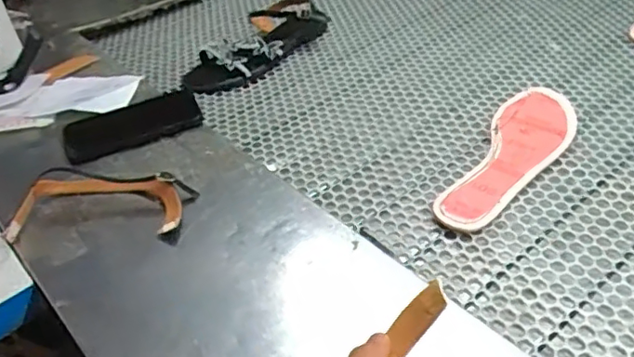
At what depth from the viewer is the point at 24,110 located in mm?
729

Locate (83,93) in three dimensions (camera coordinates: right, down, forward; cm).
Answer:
(-29.9, -10.9, 73.4)

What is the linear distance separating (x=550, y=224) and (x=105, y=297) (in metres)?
0.416

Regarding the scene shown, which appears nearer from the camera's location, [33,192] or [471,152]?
[33,192]

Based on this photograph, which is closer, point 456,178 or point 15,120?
point 456,178

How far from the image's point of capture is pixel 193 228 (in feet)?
1.807

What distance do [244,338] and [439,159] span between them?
0.307 m

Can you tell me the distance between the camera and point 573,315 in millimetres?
472

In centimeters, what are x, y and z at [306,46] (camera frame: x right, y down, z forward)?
(-1.6, -19.9, 86.7)

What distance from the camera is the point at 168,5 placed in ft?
3.331

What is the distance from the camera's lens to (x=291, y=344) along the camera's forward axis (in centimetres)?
44.5

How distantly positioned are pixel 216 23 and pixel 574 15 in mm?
606

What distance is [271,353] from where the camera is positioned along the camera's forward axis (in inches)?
17.25

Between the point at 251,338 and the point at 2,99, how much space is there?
52.6 centimetres

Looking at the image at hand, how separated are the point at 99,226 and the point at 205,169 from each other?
0.124 meters

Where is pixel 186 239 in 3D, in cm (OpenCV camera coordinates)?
(-12.3, 5.7, 54.2)

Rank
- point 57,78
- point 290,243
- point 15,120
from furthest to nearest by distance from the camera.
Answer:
point 57,78
point 15,120
point 290,243

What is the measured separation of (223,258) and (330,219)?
4.22 inches

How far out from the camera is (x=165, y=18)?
1007 millimetres

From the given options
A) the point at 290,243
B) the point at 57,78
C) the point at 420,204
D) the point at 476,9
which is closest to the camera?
the point at 290,243

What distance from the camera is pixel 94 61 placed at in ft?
2.696

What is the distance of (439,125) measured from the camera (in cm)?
68.8

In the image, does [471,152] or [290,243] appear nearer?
[290,243]
